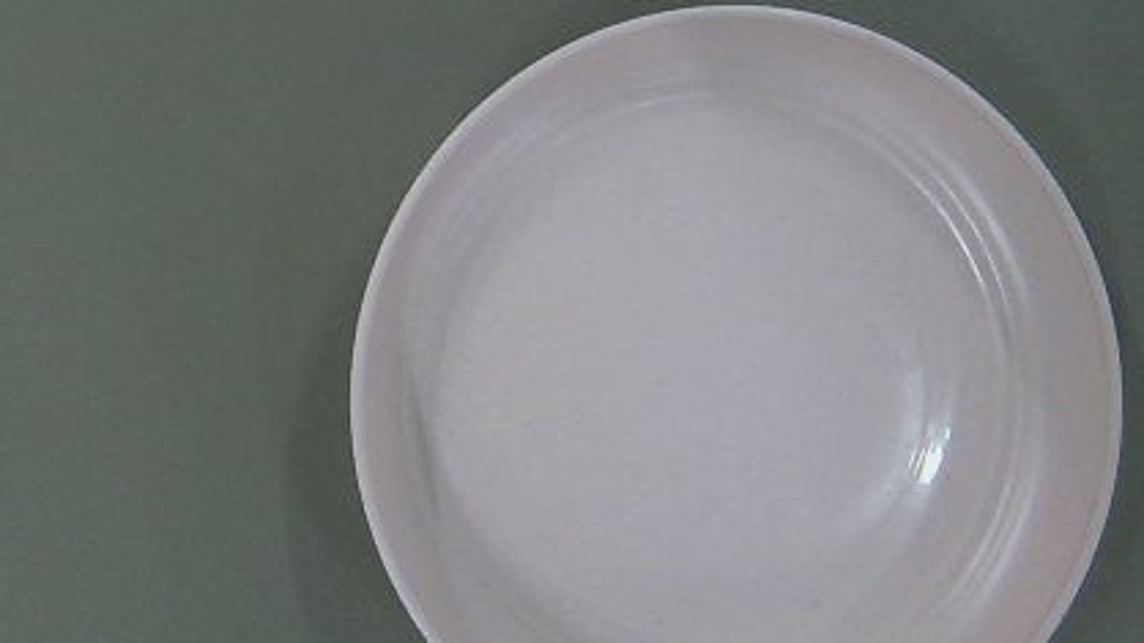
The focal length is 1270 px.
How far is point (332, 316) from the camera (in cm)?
34.3
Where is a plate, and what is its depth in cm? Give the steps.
Pixel: (734, 395)
Endpoints: (351, 403), (1118, 403)
Size in the image = 1118 - 351 = 767 px
True size ≈ 20.0 cm
Distance from the camera = focal length × true size / size in the image = 1270 × 20.0 / 767 = 33.1 cm
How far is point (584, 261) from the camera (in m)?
0.34
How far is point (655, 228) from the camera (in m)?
0.35
